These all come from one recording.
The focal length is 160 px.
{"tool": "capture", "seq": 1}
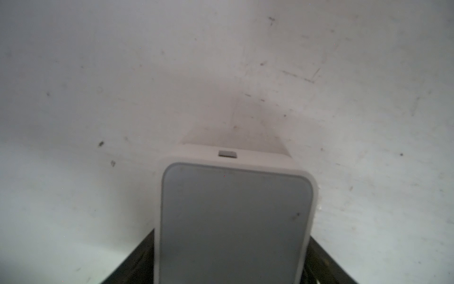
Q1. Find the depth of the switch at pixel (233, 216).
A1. 0.067 metres.

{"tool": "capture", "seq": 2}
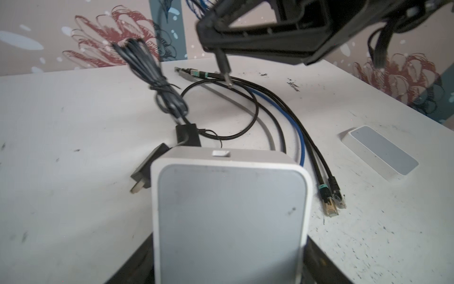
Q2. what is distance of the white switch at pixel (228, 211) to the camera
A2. 0.068 metres.

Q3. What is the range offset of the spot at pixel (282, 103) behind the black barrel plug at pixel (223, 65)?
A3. 0.262 metres.

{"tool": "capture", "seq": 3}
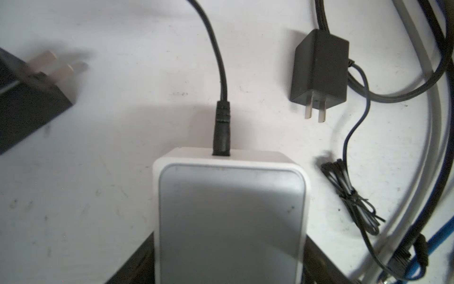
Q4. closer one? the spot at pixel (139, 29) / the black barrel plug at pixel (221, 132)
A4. The black barrel plug at pixel (221, 132).

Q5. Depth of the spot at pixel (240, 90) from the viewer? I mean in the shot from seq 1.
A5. 0.079 metres.

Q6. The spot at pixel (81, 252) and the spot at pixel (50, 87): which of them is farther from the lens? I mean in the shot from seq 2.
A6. The spot at pixel (50, 87).

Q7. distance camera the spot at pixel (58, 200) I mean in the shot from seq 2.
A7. 0.192 metres.

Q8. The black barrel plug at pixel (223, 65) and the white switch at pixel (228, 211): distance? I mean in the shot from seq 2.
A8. 0.089 metres.

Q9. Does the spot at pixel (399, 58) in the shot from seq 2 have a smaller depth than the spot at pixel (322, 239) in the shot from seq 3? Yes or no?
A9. No.

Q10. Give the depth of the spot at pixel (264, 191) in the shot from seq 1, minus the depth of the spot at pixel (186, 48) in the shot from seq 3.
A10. -0.061 metres.

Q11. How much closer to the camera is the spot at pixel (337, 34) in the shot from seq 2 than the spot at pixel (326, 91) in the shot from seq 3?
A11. 0.031 metres.

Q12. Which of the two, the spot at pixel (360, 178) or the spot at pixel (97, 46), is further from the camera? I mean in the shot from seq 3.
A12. The spot at pixel (360, 178).

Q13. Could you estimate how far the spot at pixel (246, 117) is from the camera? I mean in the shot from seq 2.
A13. 0.342 metres.

